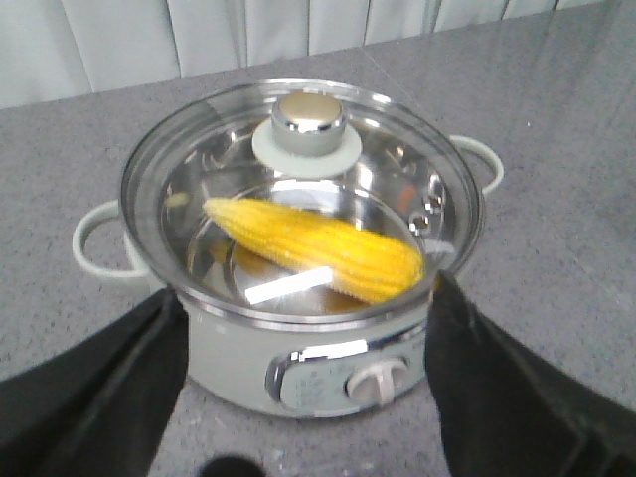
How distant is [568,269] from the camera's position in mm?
461

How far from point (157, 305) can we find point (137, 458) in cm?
2.8

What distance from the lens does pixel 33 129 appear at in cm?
57.7

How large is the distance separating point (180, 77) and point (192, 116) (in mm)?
327

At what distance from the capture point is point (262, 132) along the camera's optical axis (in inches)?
12.30

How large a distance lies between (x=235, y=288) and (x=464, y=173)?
7.45 inches

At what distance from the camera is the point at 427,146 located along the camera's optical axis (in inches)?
14.78

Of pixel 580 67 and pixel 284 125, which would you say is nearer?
pixel 284 125

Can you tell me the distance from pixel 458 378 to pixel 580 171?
1.786 feet

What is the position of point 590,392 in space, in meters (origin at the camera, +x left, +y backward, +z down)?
(-0.041, -0.075, 0.027)

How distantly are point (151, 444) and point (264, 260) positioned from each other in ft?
0.935

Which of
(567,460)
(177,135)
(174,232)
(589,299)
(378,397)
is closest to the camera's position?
(567,460)

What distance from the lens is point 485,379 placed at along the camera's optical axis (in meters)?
0.089

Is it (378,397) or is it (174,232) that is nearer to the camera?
(378,397)

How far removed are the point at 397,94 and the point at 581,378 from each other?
0.414m

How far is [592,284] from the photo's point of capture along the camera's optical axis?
0.449 m

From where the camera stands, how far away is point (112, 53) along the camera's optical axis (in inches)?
23.85

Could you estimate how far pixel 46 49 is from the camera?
0.572m

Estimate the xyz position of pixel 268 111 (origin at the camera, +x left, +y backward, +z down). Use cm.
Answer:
(4.1, -40.3, -8.7)

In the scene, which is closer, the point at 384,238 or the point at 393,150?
the point at 384,238

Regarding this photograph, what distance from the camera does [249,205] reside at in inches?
14.92

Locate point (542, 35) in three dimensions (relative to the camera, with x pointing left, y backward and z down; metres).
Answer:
(-0.364, -0.801, -0.295)

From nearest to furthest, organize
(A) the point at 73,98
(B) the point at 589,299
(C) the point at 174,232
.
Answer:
(C) the point at 174,232 → (B) the point at 589,299 → (A) the point at 73,98
